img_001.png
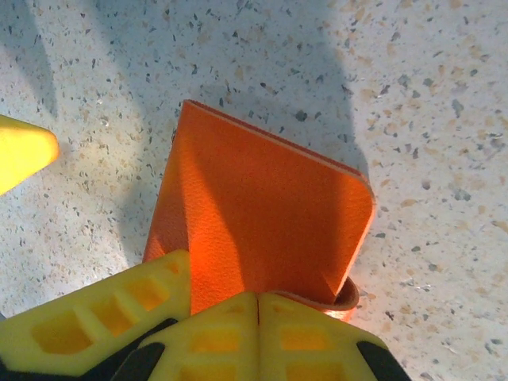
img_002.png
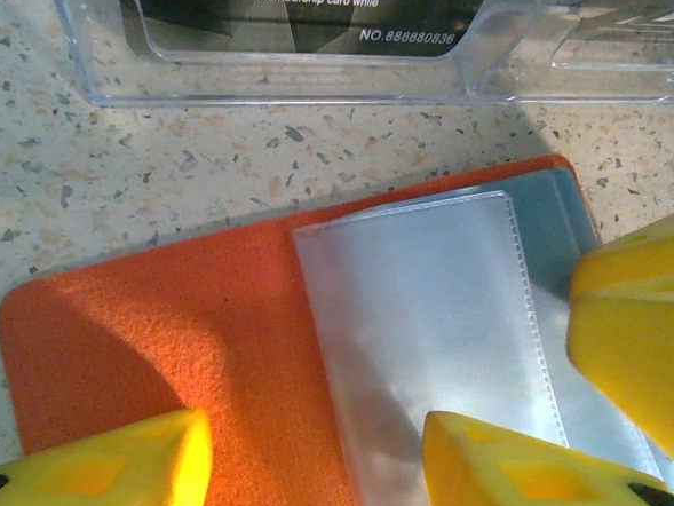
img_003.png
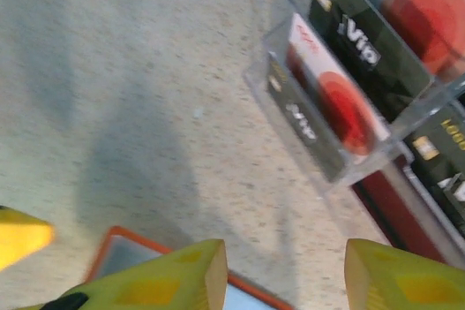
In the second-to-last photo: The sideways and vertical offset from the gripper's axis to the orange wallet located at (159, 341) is 33mm left and 16mm up.
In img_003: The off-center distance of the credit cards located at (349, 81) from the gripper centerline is 34mm right.
